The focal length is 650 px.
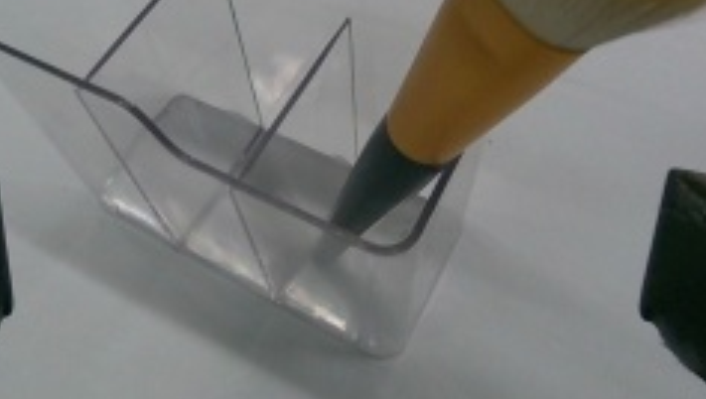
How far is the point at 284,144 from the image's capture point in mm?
247

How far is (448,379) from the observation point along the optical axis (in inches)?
8.23

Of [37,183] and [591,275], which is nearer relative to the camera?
[591,275]

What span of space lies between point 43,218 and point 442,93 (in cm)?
18.7

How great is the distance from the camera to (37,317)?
8.69 inches

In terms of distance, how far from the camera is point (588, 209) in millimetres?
234

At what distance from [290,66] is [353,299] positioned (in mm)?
78

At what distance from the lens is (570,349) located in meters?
0.213

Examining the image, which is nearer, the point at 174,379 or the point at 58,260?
the point at 174,379

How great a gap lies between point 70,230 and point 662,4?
21.7cm

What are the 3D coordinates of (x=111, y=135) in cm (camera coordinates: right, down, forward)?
(-6.2, -1.6, 15.8)

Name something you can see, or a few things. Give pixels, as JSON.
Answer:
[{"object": "clear plastic organizer", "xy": [123, 84]}]

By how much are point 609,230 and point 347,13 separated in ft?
0.393

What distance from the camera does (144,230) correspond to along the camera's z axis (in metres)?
0.233

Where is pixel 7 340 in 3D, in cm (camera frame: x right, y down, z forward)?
(-12.2, 5.0, 21.6)

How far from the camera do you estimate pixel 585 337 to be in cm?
21.4

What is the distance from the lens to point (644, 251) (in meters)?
0.227

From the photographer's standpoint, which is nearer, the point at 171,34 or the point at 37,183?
the point at 171,34
